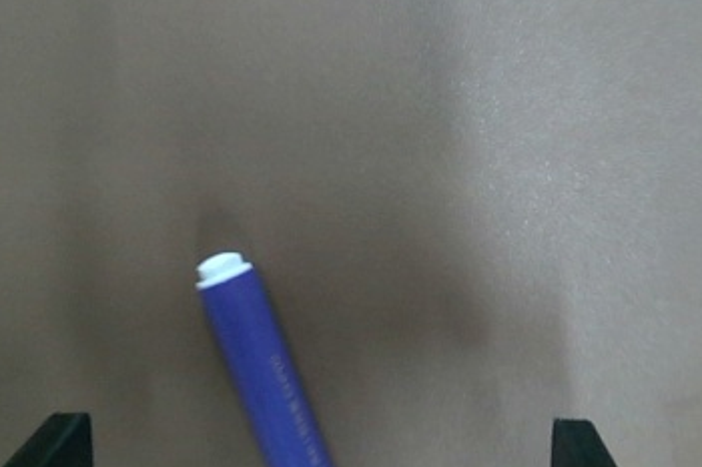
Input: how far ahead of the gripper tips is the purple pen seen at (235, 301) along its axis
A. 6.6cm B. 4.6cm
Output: B
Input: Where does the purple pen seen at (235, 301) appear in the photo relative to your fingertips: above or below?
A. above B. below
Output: A
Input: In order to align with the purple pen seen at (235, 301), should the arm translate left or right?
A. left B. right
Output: A
